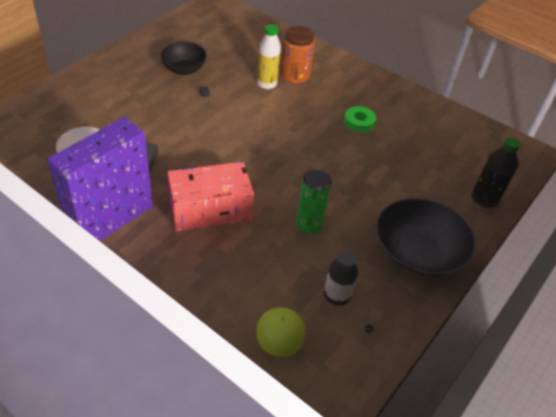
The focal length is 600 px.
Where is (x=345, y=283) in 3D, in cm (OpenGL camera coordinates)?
(11.4, -12.9, -104.5)

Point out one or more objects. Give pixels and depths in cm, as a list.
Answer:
- bowl [426, 236]: 121.9 cm
- bottle [341, 278]: 104.0 cm
- box [104, 179]: 105.6 cm

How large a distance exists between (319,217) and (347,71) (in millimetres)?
574

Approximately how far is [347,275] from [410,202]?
271 mm

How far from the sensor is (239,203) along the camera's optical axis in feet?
3.827

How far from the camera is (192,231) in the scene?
1.181 metres

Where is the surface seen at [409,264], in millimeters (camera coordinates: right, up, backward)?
(250, -107, -1166)

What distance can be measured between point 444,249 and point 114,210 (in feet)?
2.117

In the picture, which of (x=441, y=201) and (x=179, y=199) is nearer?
(x=179, y=199)

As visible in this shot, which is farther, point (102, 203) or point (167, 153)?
point (167, 153)

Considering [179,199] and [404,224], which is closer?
[179,199]

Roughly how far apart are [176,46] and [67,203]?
0.656 m

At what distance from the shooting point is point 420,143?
1413 mm

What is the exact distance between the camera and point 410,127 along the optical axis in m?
1.451

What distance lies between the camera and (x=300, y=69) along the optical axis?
1499 mm

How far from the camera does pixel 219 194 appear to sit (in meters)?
1.147

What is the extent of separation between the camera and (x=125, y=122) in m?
1.081

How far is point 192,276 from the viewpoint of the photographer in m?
1.110
